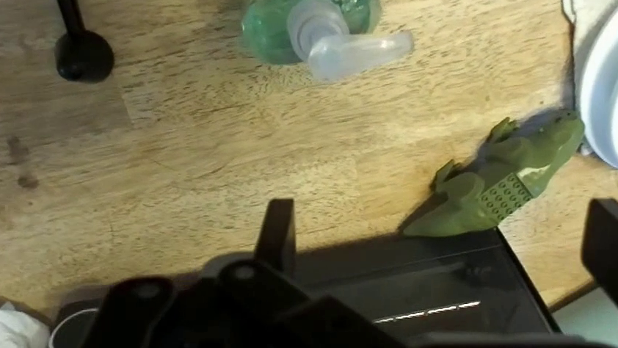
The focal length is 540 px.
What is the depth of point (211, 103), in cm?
38.9
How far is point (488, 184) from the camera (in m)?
0.399
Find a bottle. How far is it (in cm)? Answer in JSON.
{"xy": [312, 5], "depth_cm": 24.5}
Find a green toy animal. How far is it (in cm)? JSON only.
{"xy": [488, 187], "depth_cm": 39.8}
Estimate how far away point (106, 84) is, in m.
0.373
